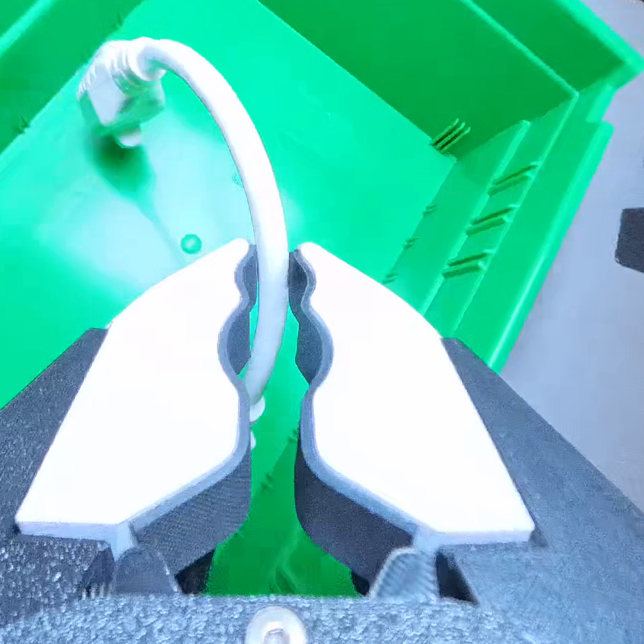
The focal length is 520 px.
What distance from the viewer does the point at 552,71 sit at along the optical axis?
0.733 feet

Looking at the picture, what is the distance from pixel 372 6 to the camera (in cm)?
23.4

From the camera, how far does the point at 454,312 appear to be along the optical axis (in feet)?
0.67

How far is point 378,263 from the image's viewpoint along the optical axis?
10.76 inches

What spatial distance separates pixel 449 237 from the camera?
0.792 ft

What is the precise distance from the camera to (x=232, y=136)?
0.12 metres

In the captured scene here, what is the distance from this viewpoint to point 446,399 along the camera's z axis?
85 mm

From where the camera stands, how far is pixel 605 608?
0.202 ft

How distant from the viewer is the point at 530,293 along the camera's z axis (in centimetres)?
18.1
